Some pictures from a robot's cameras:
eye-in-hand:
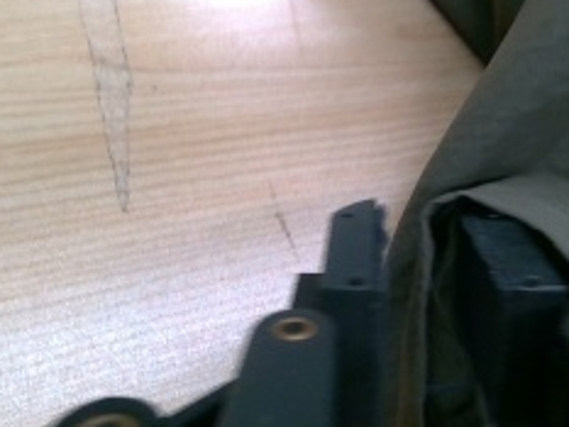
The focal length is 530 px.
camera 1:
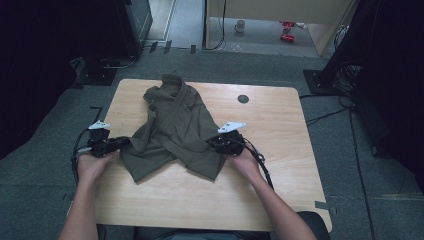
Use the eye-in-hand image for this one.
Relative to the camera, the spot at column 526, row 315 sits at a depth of 7.0 cm.
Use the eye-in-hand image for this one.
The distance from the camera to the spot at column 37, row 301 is 12.5 cm.
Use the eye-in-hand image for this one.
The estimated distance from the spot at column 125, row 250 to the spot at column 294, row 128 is 5.6 cm.
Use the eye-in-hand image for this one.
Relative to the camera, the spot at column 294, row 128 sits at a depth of 15.2 cm.
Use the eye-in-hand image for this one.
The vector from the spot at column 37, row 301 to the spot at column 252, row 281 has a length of 4.6 cm.
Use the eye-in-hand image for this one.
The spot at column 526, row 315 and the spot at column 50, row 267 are 10.4 cm apart.
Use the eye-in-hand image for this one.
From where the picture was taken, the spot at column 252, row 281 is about 13.1 cm away.
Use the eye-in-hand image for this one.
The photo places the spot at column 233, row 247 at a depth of 13.5 cm.
